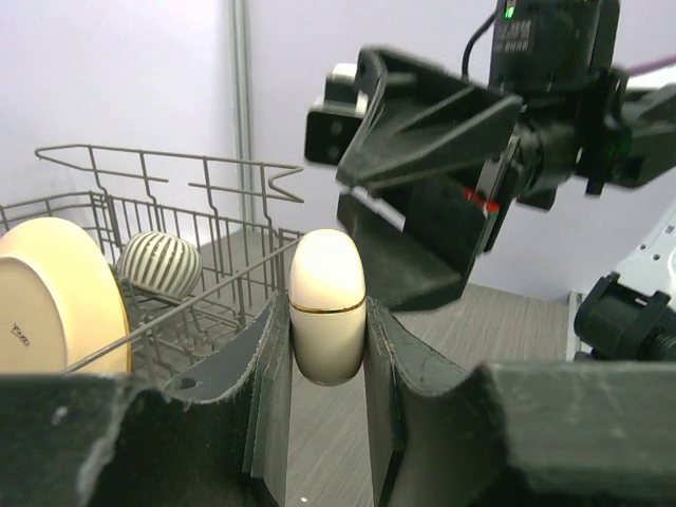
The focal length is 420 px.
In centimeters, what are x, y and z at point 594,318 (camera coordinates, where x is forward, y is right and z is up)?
(41.5, 25.7, -6.3)

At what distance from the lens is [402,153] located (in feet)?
0.489

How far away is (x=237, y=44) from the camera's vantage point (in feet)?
2.880

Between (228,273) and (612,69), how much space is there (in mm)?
607

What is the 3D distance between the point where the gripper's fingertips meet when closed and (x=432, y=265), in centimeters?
8.5

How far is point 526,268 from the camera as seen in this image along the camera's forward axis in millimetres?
750

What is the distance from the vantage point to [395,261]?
213mm

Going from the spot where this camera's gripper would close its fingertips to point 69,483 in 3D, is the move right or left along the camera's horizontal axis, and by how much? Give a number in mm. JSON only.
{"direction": "left", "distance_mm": 16}

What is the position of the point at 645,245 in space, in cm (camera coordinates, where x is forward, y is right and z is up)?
(40.1, 30.0, 1.0)

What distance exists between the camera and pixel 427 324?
24.34 inches

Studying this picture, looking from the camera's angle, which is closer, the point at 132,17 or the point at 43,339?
the point at 43,339

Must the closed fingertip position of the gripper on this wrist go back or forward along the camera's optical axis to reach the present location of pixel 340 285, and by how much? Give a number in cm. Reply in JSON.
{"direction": "back", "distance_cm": 3.4}

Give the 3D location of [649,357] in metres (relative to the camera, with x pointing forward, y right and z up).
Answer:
(0.380, 0.287, -0.094)

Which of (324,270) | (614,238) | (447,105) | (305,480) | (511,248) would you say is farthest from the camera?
(511,248)

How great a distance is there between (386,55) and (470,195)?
85mm

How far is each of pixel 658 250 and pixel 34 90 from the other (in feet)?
2.638

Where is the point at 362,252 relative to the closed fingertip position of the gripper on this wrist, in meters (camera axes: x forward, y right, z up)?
(0.066, 0.016, 0.020)

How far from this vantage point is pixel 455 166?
0.158 m

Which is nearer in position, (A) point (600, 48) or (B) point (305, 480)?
(A) point (600, 48)

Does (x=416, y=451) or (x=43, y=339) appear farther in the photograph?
(x=43, y=339)

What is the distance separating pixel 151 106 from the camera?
0.751 meters

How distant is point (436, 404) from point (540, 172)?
242 millimetres

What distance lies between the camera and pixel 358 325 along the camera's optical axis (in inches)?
4.68

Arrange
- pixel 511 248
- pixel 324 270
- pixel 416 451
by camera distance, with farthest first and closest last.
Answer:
pixel 511 248, pixel 324 270, pixel 416 451

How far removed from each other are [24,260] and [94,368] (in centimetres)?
10.1

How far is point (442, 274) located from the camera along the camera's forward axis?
21.1 centimetres
